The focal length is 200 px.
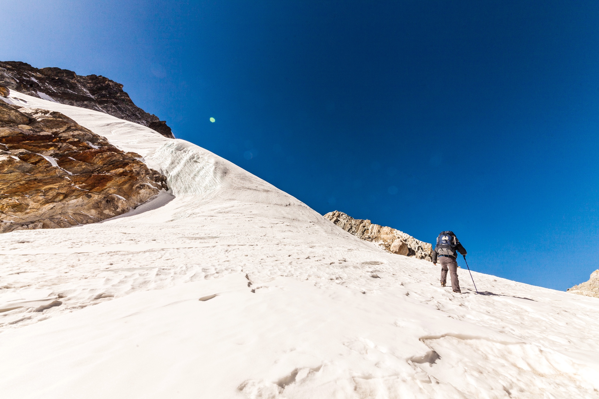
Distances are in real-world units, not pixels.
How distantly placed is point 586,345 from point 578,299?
6123 mm

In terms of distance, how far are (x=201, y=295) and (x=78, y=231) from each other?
1145cm

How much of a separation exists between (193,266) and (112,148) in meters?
24.1

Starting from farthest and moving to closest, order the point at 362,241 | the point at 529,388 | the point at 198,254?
the point at 362,241
the point at 198,254
the point at 529,388

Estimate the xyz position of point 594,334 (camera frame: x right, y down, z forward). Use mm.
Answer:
(5802, 2661, 3965)

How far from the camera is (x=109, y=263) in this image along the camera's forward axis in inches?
220

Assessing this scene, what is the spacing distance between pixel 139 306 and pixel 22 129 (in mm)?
26311

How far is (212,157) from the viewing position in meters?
24.5

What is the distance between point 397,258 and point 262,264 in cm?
927

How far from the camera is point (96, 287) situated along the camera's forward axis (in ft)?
12.9

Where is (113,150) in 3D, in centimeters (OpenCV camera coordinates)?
(-1946, -507, 2102)

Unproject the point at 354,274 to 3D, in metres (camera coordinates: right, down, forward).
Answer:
(1.84, 2.51, 6.70)

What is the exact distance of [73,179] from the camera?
17.5m

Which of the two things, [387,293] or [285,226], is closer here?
[387,293]

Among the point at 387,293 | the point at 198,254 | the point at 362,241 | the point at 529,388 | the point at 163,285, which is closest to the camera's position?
the point at 529,388

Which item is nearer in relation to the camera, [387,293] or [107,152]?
[387,293]

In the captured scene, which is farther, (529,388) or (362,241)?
(362,241)

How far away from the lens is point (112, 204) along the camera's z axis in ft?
60.4

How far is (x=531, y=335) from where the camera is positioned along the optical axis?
11.5 feet

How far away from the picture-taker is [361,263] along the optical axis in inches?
336

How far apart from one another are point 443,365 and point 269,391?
6.67 feet

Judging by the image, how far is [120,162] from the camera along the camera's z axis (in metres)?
20.6

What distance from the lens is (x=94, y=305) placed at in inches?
131
